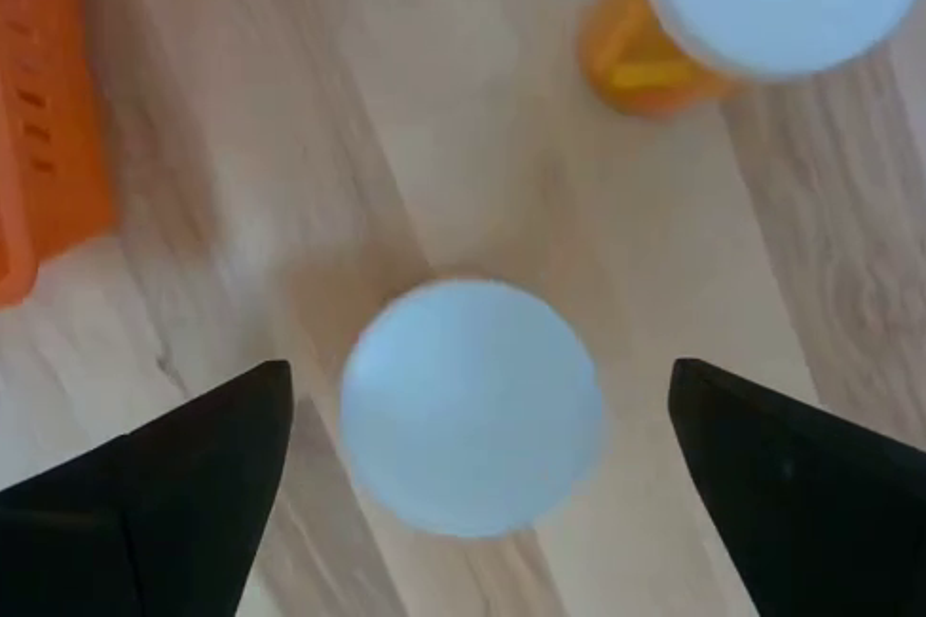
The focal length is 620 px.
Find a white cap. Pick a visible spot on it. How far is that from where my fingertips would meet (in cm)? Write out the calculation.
Where the fingertips would meet: at (488, 389), depth ≈ 11.0 cm
White cap: at (471, 405), depth ≈ 10.3 cm
Ahead = object depth − fingertip depth = 10.3 − 11.0 = -0.7 cm
Right of the fingertips ≈ -0.3 cm
Down from the fingertips ≈ 0.2 cm
Distance = √(ahead² + right² + down²) = √((-0.7)² + (-0.3)² + 0.2²) = 0.8 cm
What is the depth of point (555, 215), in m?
0.166
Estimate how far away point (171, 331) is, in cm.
17.0
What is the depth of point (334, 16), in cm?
16.1
